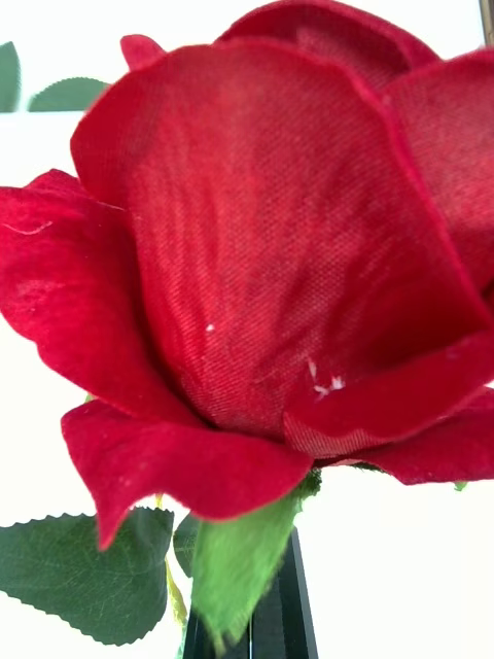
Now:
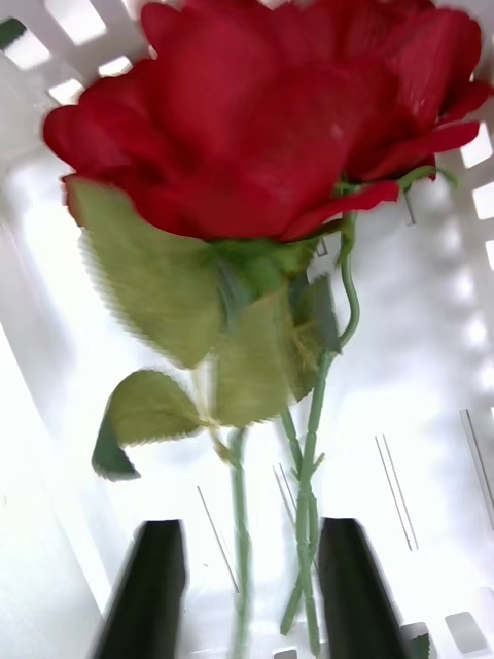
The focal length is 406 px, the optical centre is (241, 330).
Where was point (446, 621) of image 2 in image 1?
out of view
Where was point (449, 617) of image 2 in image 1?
out of view
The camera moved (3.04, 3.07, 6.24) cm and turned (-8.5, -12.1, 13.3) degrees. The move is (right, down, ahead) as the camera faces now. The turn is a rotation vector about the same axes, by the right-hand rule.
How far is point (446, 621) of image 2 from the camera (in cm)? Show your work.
Same point in image 1: out of view, so can't triangulate
Depth by eye ≈ 22.3 cm
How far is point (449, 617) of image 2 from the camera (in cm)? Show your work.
Same point in image 1: out of view, so can't triangulate
Depth by eye ≈ 22.5 cm
